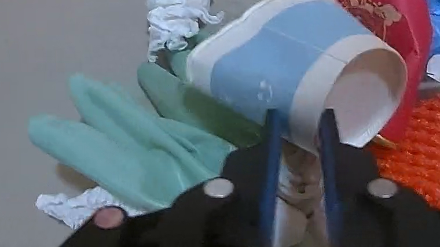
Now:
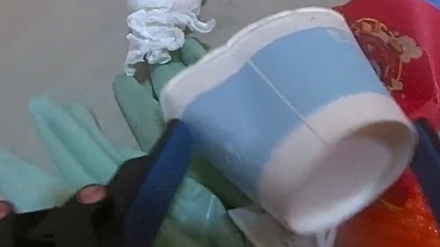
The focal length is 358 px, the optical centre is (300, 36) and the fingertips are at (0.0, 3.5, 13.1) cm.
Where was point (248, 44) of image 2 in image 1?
[259, 16]
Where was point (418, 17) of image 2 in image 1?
out of view
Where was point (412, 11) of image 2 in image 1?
out of view
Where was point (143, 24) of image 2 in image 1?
[161, 18]
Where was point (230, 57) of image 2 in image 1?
[246, 26]
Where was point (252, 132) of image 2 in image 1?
[280, 69]
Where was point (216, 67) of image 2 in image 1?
[235, 34]
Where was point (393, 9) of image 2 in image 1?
out of view
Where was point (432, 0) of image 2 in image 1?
out of view
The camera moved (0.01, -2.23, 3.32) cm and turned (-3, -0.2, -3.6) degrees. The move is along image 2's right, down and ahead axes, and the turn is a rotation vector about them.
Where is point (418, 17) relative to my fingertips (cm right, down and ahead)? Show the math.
Same point in image 1: out of view, so can't triangulate
Depth ≈ 13.6 cm
Right of the camera ≈ 4.7 cm
Down from the camera ≈ -0.7 cm
Offset = (right, down, depth) - fingertips = (4.7, -0.7, 13.6) - (0.0, 3.5, 13.1) = (4.7, -4.2, 0.5) cm
Between the fingers? no
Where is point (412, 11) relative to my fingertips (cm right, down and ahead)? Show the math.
Same point in image 1: out of view, so can't triangulate
Depth ≈ 13.8 cm
Right of the camera ≈ 4.5 cm
Down from the camera ≈ -1.0 cm
Offset = (right, down, depth) - fingertips = (4.5, -1.0, 13.8) - (0.0, 3.5, 13.1) = (4.5, -4.5, 0.7) cm
Between the fingers? no
